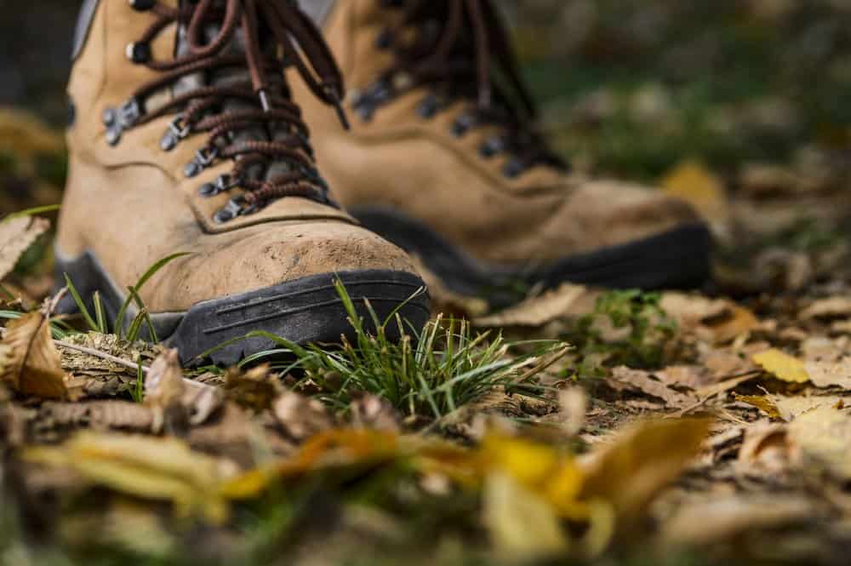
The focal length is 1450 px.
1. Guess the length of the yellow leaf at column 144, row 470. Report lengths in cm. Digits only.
9.1
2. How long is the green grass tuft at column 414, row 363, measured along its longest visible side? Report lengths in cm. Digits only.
18.5
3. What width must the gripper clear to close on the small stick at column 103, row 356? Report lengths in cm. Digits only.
0.4
